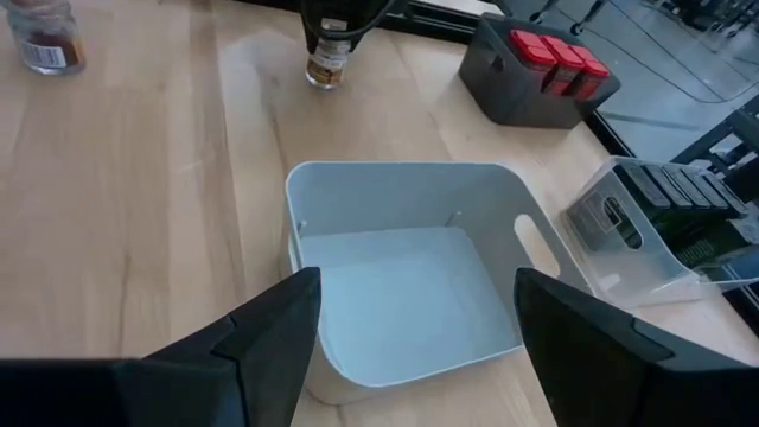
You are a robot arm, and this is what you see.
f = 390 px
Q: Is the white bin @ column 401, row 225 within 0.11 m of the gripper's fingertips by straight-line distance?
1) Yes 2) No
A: 2) No
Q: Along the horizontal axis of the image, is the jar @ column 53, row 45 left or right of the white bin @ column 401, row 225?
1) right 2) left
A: 2) left
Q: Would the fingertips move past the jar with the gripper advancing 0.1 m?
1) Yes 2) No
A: 2) No
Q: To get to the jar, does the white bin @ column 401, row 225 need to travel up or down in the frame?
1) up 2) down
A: 1) up
